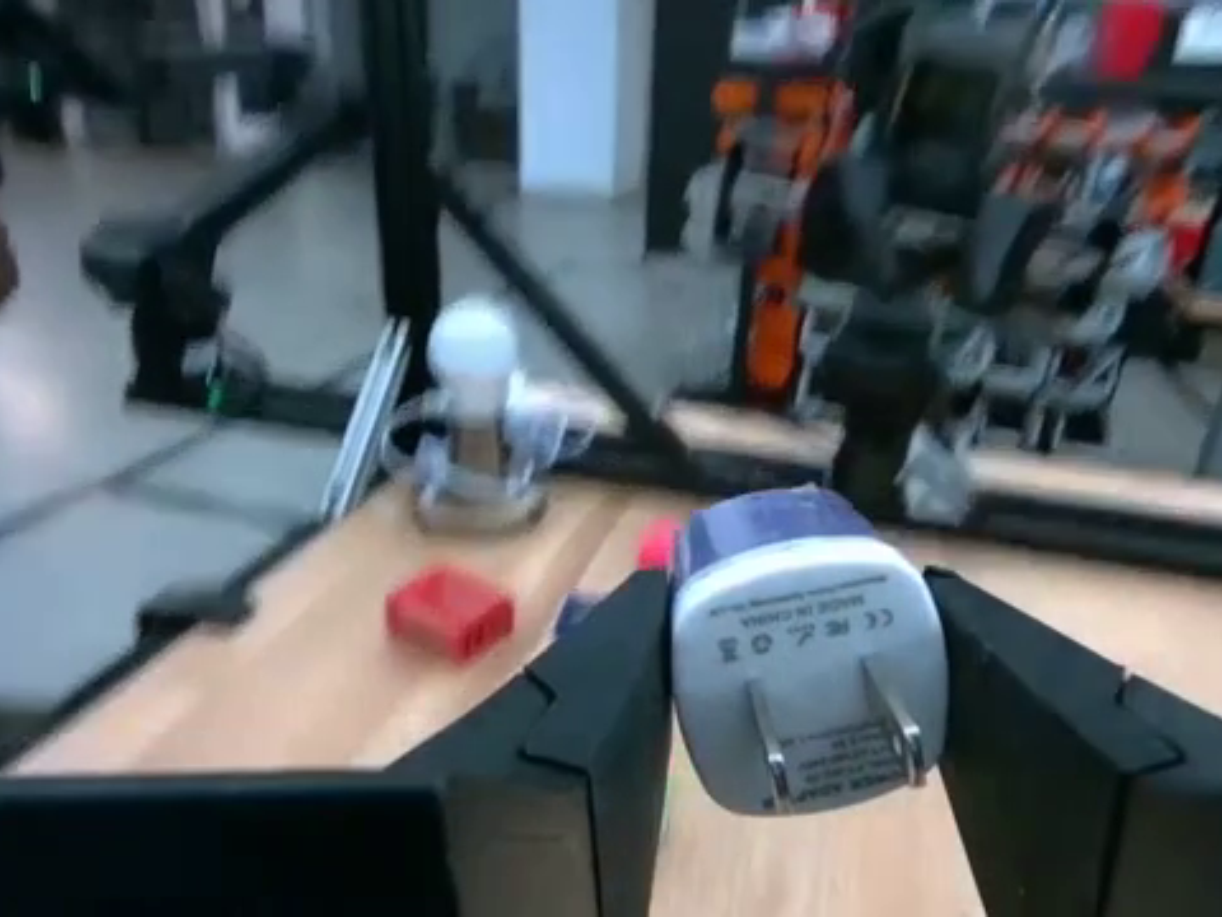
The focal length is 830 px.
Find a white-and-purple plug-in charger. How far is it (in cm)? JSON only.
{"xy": [793, 625], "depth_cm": 8.7}
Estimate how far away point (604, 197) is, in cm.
521.3
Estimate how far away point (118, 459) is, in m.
2.356
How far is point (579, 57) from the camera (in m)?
4.863
